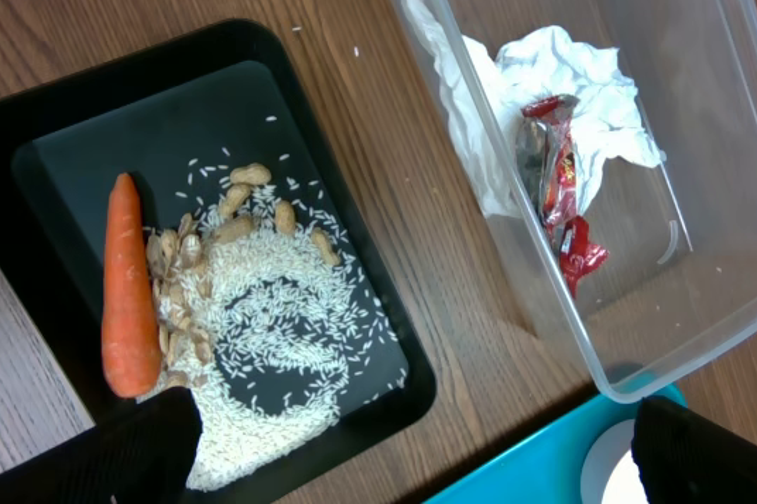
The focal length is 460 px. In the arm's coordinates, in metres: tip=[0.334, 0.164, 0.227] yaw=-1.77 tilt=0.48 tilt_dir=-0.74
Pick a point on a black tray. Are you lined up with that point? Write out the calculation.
Black tray: at (64, 165)
Going straight down, the gripper lands at: (331, 284)
Gap right in the picture ≈ -0.162 m
Gap up in the picture ≈ 0.076 m
Picture right, in the arm's axes = (cos(yaw), sin(yaw)) = (cos(-1.77), sin(-1.77)) = (-0.198, -0.980)
Picture up, in the arm's axes = (-sin(yaw), cos(yaw)) = (0.980, -0.198)
Move = gap right * picture right + gap up * picture up = -0.162 * (-0.198, -0.980) + 0.076 * (0.980, -0.198) = (0.107, 0.144) m
Target = tip + move = (0.334, 0.164) + (0.107, 0.144) = (0.441, 0.308) m
Length of the move = sqrt(0.107^2 + 0.144^2) = 0.179 m
Lined up (within 0.02 m)? 0.179 >= 0.02, so no
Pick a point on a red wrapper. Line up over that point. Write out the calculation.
Red wrapper: at (565, 181)
Going straight down, the gripper lands at: (331, 284)
Gap right in the picture ≈ 0.150 m
Gap up in the picture ≈ 0.071 m
Picture right, in the arm's axes = (cos(yaw), sin(yaw)) = (cos(-1.77), sin(-1.77)) = (-0.198, -0.980)
Picture up, in the arm's axes = (-sin(yaw), cos(yaw)) = (0.980, -0.198)
Move = gap right * picture right + gap up * picture up = 0.150 * (-0.198, -0.980) + 0.071 * (0.980, -0.198) = (0.040, -0.161) m
Target = tip + move = (0.334, 0.164) + (0.040, -0.161) = (0.374, 0.003) m
Length of the move = sqrt(0.040^2 + (-0.161)^2) = 0.166 m
Lined up before the move (within 0.02 m)? 0.166 >= 0.02, so no
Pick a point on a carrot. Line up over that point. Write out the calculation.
Carrot: at (129, 284)
Going straight down, the gripper lands at: (331, 284)
Gap right in the picture ≈ -0.120 m
Gap up in the picture ≈ 0.004 m
Picture right, in the arm's axes = (cos(yaw), sin(yaw)) = (cos(-1.77), sin(-1.77)) = (-0.198, -0.980)
Picture up, in the arm's axes = (-sin(yaw), cos(yaw)) = (0.980, -0.198)
Move = gap right * picture right + gap up * picture up = -0.120 * (-0.198, -0.980) + 0.004 * (0.980, -0.198) = (0.028, 0.117) m
Target = tip + move = (0.334, 0.164) + (0.028, 0.117) = (0.362, 0.281) m
Length of the move = sqrt(0.028^2 + 0.117^2) = 0.120 m
Lined up before the move (within 0.02 m)? 0.120 >= 0.02, so no
